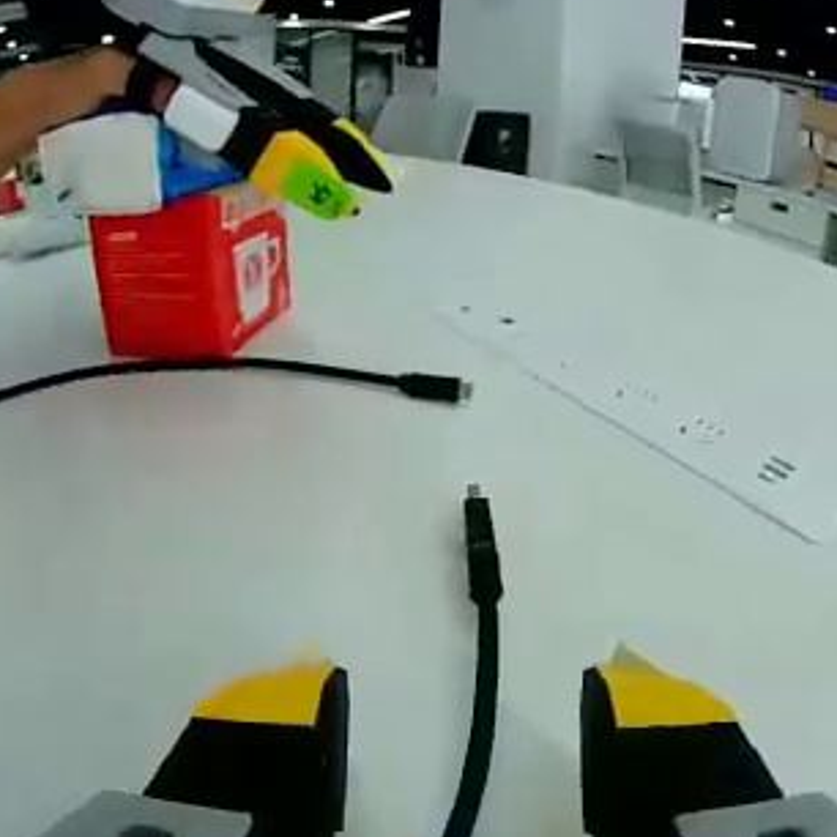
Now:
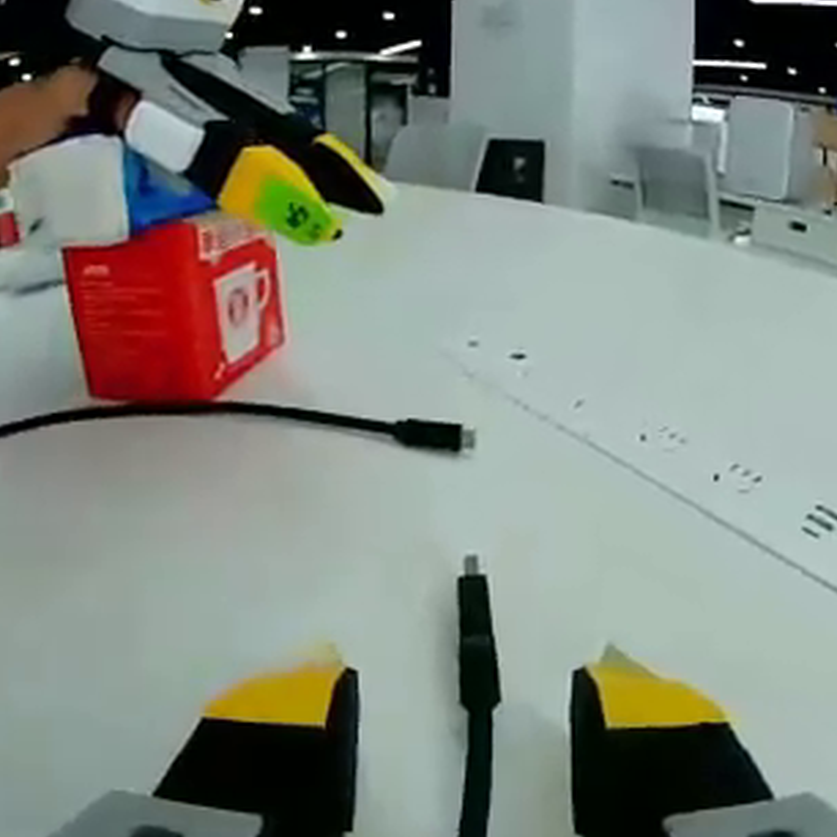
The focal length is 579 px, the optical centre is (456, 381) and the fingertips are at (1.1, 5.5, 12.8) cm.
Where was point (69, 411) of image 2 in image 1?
[88, 368]
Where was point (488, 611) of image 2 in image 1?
[490, 526]
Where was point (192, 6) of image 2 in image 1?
out of view
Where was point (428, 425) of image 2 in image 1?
[429, 378]
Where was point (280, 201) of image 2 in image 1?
[305, 179]
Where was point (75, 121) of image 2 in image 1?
[110, 100]
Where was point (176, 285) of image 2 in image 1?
[201, 251]
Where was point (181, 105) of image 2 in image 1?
[217, 90]
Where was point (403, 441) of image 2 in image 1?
[407, 393]
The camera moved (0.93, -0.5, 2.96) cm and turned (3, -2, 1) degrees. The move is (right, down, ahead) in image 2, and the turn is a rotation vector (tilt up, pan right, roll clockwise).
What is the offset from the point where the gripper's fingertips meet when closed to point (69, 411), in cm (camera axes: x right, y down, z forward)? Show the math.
Same point in image 1: (88, 368)
Lens distortion: too large to triangulate
Depth ≈ 25.4 cm
Right of the camera ≈ -20.2 cm
Down from the camera ≈ 1.6 cm
From the fingertips = (right, down, depth) − fingertips = (-20.2, 1.6, 25.4) − (1.1, 5.5, 12.8) = (-21.3, -3.9, 12.6) cm
Between the fingers? no
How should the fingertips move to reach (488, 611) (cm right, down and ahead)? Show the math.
Same point in image 1: (490, 526)
Lens distortion: too large to triangulate
Depth ≈ 14.0 cm
Right of the camera ≈ 0.8 cm
Down from the camera ≈ 5.9 cm
From the fingertips = (right, down, depth) − fingertips = (0.8, 5.9, 14.0) − (1.1, 5.5, 12.8) = (-0.3, 0.4, 1.2) cm
Between the fingers? maybe
